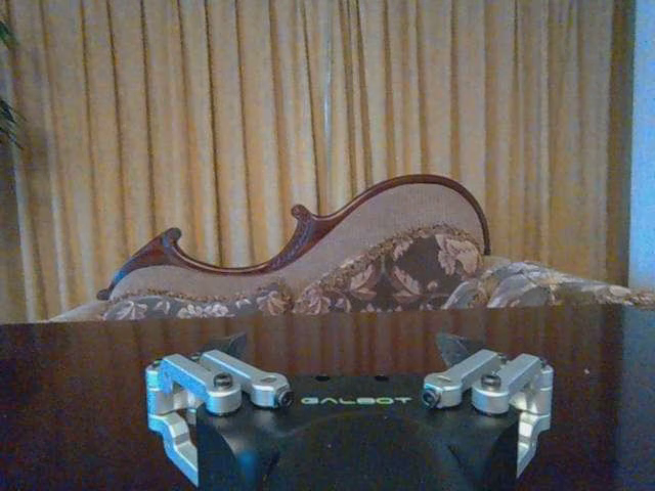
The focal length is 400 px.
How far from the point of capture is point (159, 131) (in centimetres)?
221.7

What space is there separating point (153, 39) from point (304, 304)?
174.9cm

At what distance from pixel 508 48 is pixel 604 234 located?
1.17 meters

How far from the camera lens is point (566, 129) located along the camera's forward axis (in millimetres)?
2232

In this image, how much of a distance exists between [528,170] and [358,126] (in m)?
1.00

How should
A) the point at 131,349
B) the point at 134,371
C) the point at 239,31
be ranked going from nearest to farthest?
the point at 134,371 < the point at 131,349 < the point at 239,31

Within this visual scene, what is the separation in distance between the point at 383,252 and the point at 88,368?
1.18 m

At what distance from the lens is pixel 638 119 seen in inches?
70.75

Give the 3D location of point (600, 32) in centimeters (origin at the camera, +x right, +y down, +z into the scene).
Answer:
(151.0, -118.2, 216.9)

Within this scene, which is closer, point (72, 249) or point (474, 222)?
point (474, 222)

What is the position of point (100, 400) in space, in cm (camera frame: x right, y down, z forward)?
(-18.8, 12.9, 33.6)

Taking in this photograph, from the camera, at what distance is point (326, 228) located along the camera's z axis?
1.76 meters

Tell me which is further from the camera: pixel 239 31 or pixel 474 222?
pixel 239 31

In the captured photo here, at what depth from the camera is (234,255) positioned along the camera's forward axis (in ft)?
7.50

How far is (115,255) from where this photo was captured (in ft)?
7.57

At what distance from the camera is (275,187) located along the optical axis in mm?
2238

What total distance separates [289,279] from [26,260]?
164.7cm

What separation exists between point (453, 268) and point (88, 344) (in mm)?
1217

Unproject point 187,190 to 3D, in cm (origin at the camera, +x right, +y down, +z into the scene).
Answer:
(-75.9, -32.4, 224.1)

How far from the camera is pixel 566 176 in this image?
7.385 feet

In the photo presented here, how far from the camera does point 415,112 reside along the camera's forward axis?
7.302 ft

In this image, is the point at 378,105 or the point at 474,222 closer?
the point at 474,222

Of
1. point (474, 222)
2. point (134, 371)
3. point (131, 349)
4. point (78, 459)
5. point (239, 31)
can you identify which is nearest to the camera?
point (78, 459)
